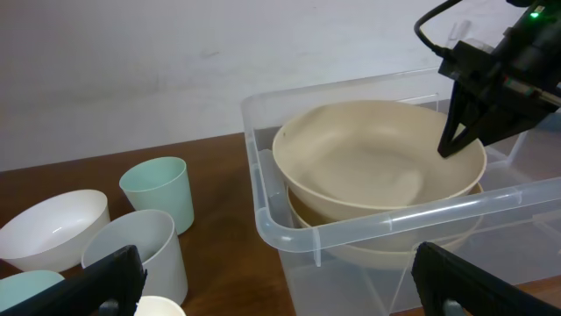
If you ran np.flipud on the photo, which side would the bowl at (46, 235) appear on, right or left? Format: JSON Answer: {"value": "left"}
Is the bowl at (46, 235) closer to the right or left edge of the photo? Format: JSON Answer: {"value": "left"}
